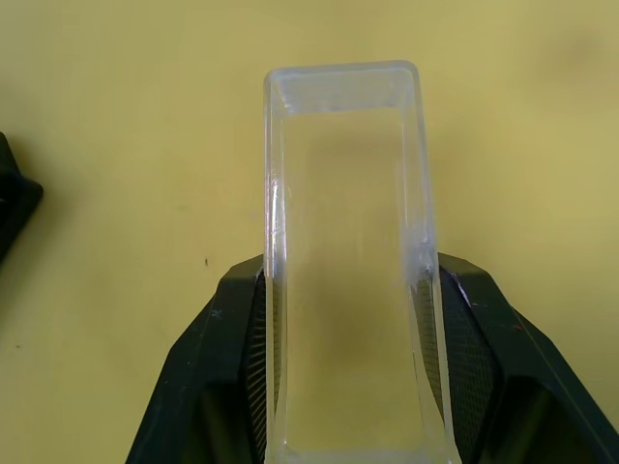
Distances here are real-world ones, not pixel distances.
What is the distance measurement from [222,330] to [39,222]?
0.094m

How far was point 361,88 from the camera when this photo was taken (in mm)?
87

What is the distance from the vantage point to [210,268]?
110 millimetres

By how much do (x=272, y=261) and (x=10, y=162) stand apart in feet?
0.330

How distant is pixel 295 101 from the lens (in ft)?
0.292

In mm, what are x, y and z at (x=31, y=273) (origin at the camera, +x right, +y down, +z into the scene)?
(-88, 13, 117)

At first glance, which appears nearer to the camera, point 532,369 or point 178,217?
point 532,369

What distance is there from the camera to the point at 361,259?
83 millimetres

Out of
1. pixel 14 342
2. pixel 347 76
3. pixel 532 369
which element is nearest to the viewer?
pixel 532 369

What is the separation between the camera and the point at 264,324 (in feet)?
0.241

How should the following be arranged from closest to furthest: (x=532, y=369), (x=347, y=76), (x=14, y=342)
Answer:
(x=532, y=369)
(x=347, y=76)
(x=14, y=342)

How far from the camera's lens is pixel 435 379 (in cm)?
7.5

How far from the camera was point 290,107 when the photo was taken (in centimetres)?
9.0

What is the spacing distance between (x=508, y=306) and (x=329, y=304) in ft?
0.111

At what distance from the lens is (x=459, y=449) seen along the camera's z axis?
0.069 meters

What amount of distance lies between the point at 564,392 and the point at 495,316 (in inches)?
0.58

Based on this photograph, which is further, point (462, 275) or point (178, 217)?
point (178, 217)

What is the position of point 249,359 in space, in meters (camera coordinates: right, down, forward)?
(-0.010, 0.021, 0.062)

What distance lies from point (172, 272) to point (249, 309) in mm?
55

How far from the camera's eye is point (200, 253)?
0.113 meters

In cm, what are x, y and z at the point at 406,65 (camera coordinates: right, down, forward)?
(2.3, -3.9, 8.6)
